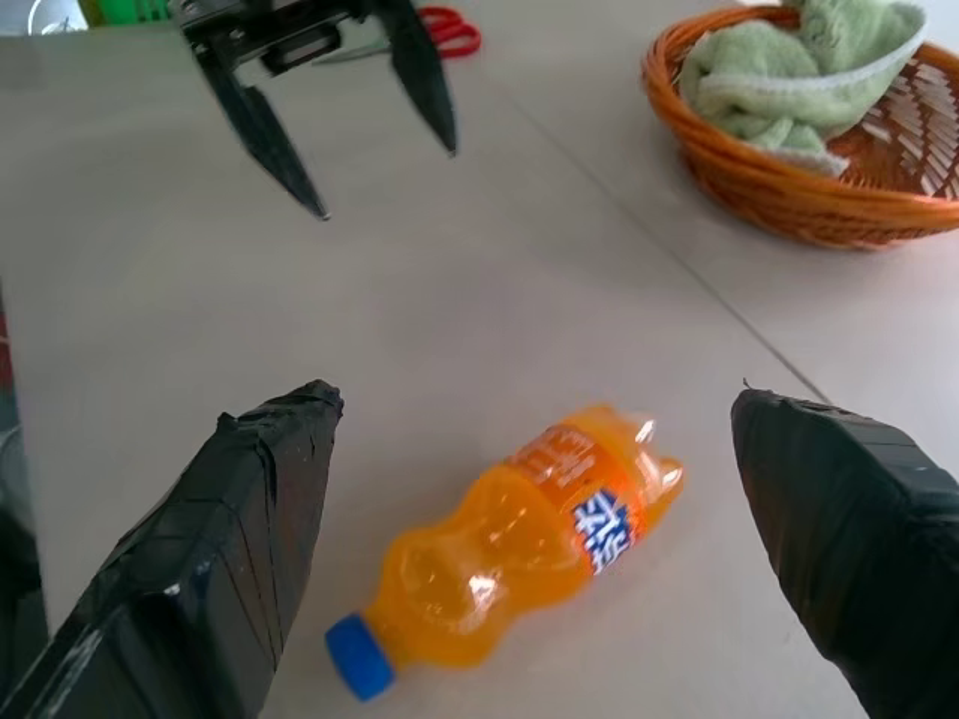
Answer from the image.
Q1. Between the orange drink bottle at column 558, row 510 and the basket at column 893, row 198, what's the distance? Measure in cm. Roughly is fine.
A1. 28

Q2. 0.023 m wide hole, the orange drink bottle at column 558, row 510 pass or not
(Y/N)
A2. N

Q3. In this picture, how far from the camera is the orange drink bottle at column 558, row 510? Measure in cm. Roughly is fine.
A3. 21

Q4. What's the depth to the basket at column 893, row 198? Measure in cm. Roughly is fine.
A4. 33

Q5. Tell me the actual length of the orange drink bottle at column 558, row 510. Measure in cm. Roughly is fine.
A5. 14

